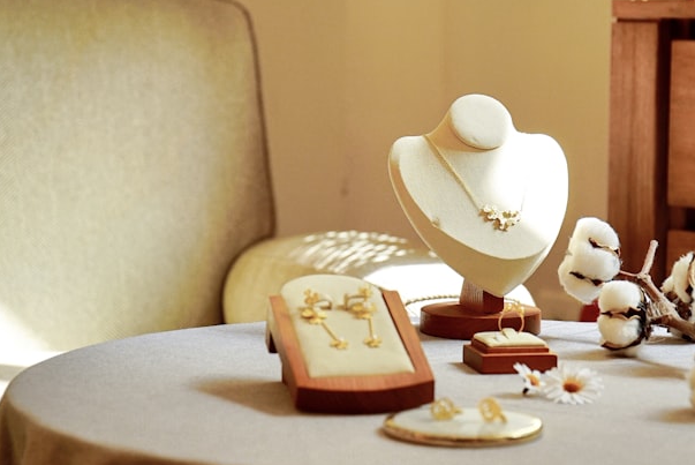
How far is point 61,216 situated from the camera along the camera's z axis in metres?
2.02

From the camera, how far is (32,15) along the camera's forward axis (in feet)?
6.75

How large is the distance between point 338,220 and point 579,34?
65 centimetres

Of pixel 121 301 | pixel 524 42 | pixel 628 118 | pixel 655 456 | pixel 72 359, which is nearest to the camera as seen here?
pixel 655 456

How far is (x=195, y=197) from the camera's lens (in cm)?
212

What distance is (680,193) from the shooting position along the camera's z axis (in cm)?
172

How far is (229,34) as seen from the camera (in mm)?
2204

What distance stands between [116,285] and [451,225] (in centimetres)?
90

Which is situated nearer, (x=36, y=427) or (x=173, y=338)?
(x=36, y=427)

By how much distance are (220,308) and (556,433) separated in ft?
4.02

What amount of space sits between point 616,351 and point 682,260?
108mm

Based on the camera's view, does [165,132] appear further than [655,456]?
Yes

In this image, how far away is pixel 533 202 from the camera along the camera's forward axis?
4.41ft

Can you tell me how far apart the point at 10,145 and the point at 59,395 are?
3.21 feet

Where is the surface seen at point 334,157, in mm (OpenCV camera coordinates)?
(-26, -157, 2763)

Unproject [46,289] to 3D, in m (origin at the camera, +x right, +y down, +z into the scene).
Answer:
(-0.45, 0.08, 2.01)

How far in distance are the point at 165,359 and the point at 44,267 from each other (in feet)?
2.71

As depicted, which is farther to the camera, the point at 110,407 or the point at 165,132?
the point at 165,132

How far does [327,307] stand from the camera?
1.16 metres

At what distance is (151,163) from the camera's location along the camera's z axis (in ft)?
6.86

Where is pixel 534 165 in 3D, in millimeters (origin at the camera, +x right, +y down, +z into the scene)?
(194, -69, 1366)

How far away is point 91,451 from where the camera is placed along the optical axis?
3.14ft

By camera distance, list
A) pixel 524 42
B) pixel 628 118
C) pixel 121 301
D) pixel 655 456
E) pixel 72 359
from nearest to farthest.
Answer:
pixel 655 456
pixel 72 359
pixel 628 118
pixel 121 301
pixel 524 42
